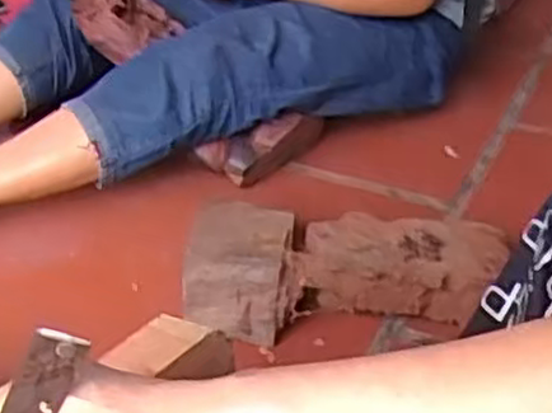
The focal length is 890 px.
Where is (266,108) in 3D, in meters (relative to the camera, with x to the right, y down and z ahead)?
(-0.012, -0.115, 1.050)

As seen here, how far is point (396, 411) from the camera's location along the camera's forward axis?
0.32 m

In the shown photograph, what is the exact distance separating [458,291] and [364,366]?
529mm

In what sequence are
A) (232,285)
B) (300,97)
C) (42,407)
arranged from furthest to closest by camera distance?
(300,97) → (232,285) → (42,407)

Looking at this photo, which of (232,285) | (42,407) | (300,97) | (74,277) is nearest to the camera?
(42,407)

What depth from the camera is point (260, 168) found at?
1112 mm

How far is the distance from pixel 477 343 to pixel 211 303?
0.55 m

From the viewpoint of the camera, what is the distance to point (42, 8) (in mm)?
1199

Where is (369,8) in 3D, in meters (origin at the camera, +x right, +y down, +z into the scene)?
(0.113, -0.241, 1.092)

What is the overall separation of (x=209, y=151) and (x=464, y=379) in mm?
791

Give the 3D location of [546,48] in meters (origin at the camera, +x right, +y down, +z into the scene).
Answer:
(0.453, -0.264, 1.523)

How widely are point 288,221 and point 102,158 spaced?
230 mm

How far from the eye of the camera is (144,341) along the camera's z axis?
0.56 metres

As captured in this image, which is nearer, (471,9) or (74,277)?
(74,277)

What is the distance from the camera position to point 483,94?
138.7cm

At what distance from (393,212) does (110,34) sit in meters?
0.43

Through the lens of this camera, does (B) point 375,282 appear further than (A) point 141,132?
No

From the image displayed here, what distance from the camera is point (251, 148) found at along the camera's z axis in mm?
1094

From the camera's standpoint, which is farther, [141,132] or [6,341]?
[141,132]

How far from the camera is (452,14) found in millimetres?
1173

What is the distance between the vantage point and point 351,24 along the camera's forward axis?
1.11m

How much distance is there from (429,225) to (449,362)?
565 millimetres

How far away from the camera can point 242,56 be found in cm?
100.6
